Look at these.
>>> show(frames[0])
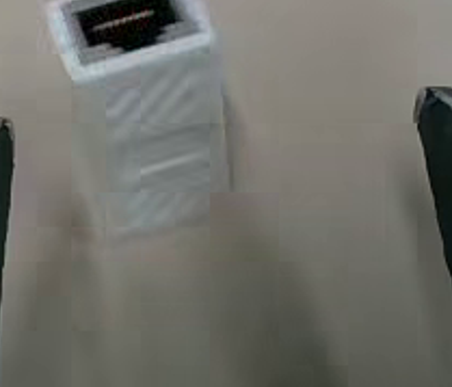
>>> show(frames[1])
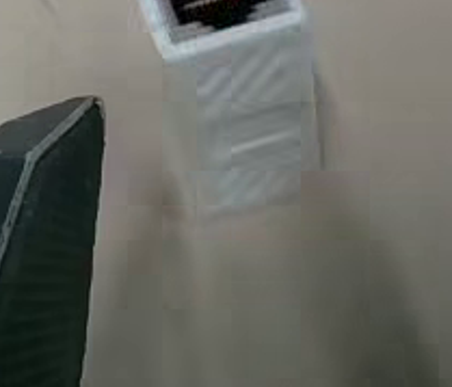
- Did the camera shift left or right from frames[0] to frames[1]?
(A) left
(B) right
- A
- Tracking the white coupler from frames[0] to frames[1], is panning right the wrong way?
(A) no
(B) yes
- A
